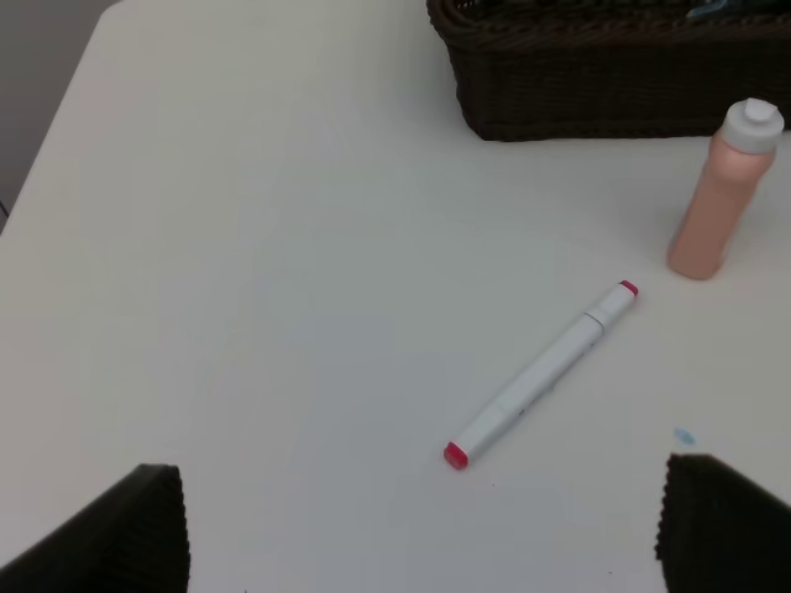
> From the camera's perspective, should a hand pushing the marker near (541, 373) sideways away from the gripper start on its left or right side?
left
> If this image were rotated 180 degrees, which side of the pink bottle near (743, 147) would the gripper be on, left or right?
right
> Seen from the wrist camera, if the arm fetches the marker near (541, 373) and brings it back to the gripper's starting point, is the trip out a move to the left?
no
> After turning the picture upside down, would the marker near (541, 373) end up nearer the bottom edge than the pink bottle near (743, 147)?
no
> With pixel rows counted downward from the top edge, which has the smaller row number, the pink bottle near (743, 147) or the marker near (541, 373)?
the pink bottle
